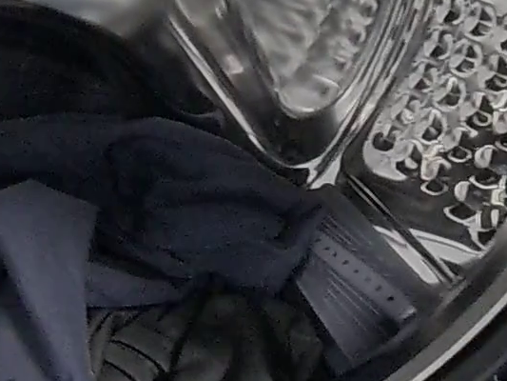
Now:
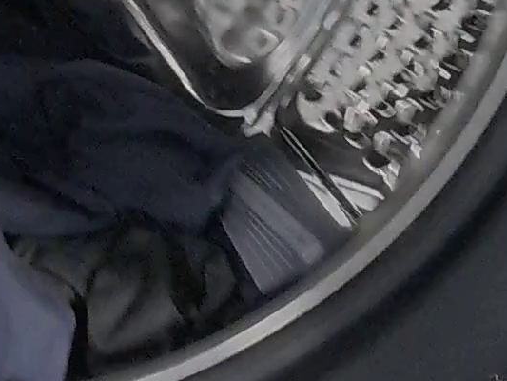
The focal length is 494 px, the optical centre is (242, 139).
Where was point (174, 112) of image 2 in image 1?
[250, 170]
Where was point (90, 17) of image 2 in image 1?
[154, 72]
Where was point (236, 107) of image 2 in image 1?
[304, 159]
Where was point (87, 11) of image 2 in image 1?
[151, 66]
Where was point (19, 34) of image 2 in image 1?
[80, 94]
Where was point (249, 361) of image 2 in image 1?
out of view
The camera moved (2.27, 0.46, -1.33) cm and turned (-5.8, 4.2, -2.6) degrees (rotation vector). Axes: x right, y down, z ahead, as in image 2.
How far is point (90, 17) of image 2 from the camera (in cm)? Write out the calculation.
Match in image 1: (154, 72)
Lens distortion: too large to triangulate
Estimated depth ≈ 29.9 cm
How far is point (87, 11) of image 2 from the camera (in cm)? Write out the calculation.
Match in image 1: (151, 66)
Lens distortion: too large to triangulate
Estimated depth ≈ 29.6 cm
